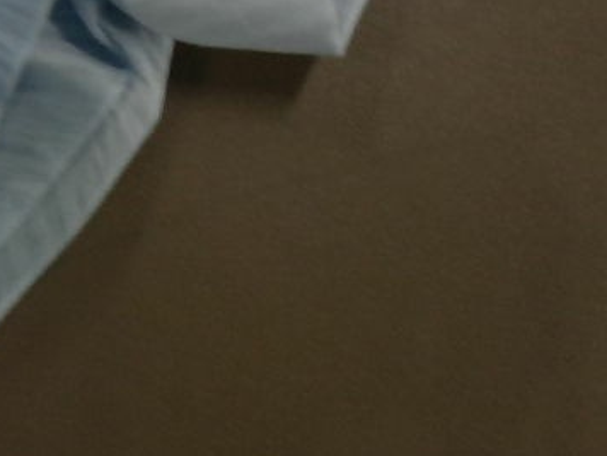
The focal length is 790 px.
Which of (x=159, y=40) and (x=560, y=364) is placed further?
(x=560, y=364)

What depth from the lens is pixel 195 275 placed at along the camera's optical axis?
166 mm

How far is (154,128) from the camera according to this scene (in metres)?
0.166

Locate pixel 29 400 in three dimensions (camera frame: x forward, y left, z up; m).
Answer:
(0.155, 0.055, -0.035)

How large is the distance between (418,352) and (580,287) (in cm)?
4.4

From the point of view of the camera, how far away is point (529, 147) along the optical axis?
0.190m

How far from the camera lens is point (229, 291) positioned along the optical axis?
0.168 m

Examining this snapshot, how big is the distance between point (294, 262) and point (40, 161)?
5.8 centimetres

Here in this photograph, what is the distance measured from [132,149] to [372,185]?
0.177ft

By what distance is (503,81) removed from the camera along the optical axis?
190mm

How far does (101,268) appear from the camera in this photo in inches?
6.34

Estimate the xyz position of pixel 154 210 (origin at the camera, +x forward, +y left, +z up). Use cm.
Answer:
(16.5, 3.2, 0.4)

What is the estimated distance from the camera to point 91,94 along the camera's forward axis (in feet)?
0.528

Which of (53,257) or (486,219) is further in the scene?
(486,219)

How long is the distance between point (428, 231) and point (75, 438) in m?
0.089

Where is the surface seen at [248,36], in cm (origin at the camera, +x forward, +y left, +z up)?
(17.0, 1.2, 4.1)

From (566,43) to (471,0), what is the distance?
0.087ft

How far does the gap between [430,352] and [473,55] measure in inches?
2.75

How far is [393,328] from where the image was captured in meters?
0.177

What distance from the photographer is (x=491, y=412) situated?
0.182m

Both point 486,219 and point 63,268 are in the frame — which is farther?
point 486,219
